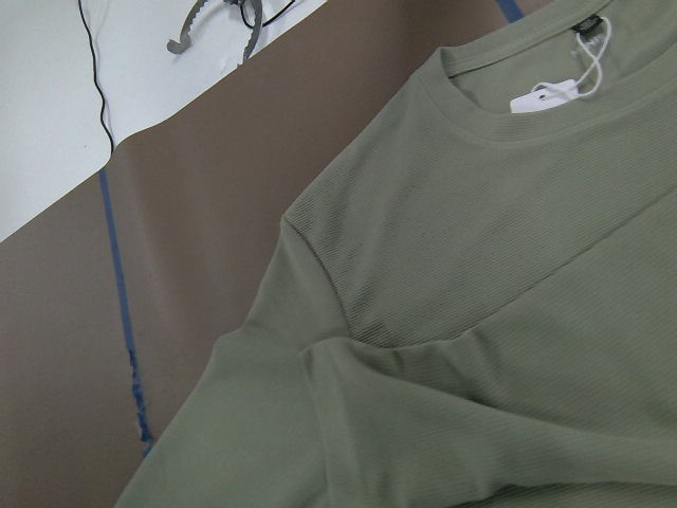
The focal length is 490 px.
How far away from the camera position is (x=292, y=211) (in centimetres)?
38.7

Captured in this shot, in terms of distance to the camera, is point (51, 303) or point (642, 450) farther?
point (51, 303)

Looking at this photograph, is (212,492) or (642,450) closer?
(642,450)

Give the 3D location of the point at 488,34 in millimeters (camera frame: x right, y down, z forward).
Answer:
(105, -154, 345)

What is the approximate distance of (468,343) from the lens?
0.996 ft

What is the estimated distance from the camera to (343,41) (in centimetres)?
40.3

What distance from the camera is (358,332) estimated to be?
34.0 centimetres

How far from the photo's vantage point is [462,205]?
32.6 centimetres

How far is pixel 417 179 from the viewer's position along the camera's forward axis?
0.346 meters

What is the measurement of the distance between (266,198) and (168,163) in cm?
12.6

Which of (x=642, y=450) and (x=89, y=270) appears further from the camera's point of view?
(x=89, y=270)

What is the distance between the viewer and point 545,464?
0.877 feet

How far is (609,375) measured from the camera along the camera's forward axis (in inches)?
10.46

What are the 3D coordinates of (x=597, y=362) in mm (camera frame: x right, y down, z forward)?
(142, 61, 270)

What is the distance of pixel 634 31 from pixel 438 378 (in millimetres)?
247

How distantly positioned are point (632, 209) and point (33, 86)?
2.991ft

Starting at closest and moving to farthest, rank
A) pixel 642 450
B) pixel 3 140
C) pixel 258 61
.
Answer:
pixel 642 450, pixel 258 61, pixel 3 140

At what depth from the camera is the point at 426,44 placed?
36.6cm

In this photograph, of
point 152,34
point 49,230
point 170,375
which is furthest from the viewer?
point 152,34

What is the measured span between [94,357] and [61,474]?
10.7 cm

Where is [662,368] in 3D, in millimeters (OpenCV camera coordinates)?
(169, 61, 255)

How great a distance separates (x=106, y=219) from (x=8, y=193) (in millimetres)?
421

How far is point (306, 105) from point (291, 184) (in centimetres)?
6.9
